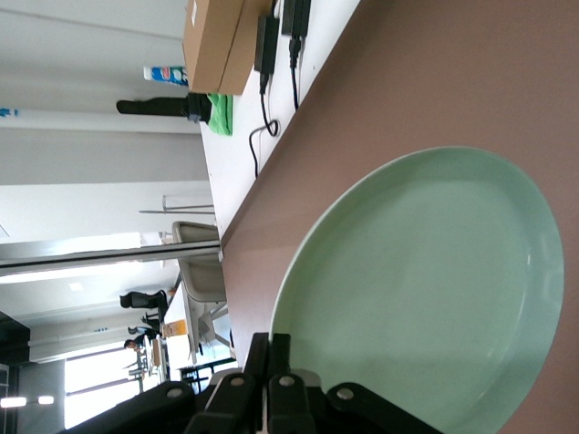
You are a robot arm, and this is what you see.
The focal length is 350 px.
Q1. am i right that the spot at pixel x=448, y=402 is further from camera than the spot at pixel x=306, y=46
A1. No.

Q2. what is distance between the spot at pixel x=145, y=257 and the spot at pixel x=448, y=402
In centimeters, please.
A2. About 106 centimetres, straight-line.

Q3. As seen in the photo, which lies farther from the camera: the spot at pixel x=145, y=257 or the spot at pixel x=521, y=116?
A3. The spot at pixel x=145, y=257 is further away.

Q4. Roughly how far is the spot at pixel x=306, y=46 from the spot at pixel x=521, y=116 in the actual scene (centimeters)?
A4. 42 centimetres

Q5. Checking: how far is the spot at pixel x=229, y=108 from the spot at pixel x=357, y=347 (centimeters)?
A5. That's roughly 93 centimetres.

